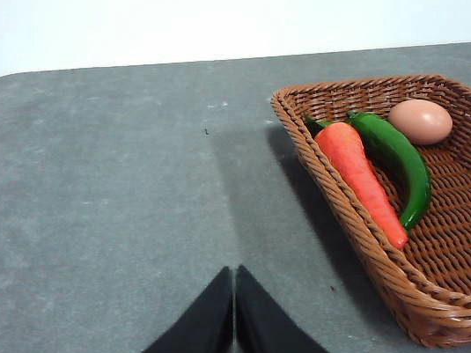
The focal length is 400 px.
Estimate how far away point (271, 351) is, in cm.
7.5
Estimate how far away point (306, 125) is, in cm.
38.4
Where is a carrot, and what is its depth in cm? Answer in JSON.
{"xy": [338, 140], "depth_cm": 34.6}
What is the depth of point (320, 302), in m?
0.264
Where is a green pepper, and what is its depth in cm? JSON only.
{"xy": [387, 145], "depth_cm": 35.8}
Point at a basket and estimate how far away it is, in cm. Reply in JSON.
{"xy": [463, 242], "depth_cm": 28.8}
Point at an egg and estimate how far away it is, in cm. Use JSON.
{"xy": [424, 122], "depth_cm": 38.6}
